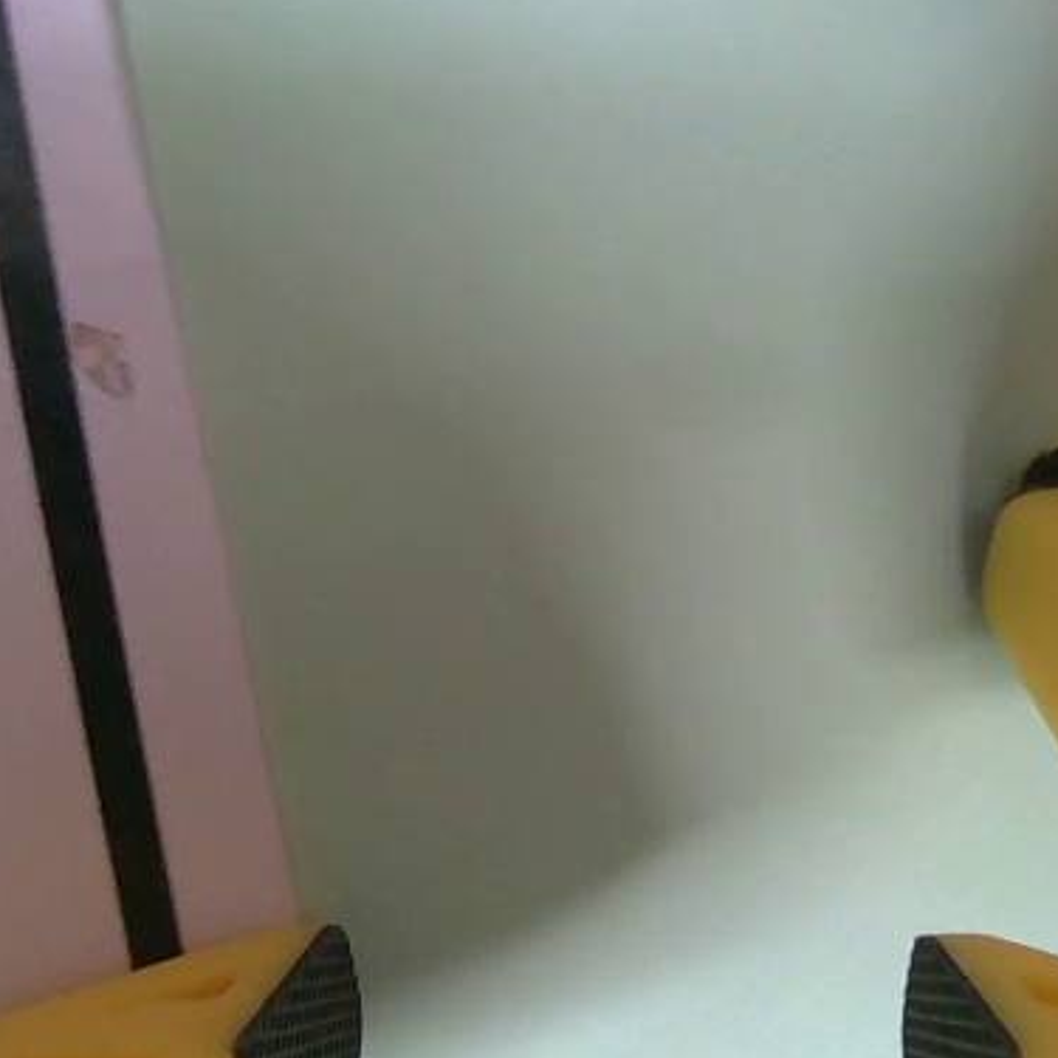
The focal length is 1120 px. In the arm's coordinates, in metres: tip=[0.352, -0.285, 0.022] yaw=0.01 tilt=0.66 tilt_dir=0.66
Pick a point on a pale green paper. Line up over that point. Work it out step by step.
Pale green paper: pixel (624, 244)
Going straight down, the gripper lands at: (553, 927)
Gap right in the image ≈ 0.008 m
Gap up in the image ≈ 0.064 m
Image right, in the arm's axes = (cos(yaw), sin(yaw)) = (cos(0.01), sin(0.01)) = (1.000, 0.010)
Image up, in the arm's axes = (-sin(yaw), cos(yaw)) = (-0.010, 1.000)
Move = gap right × image right + gap up × image up = 0.008 × (1.000, 0.010) + 0.064 × (-0.010, 1.000) = (0.007, 0.064) m
Target = tip + move = (0.352, -0.285) + (0.007, 0.064) = (0.359, -0.221) m
Distance to move = √(0.007² + 0.064²) = 0.064 m
Lined up already (within 0.02 m)? 0.064 ≥ 0.02, so no
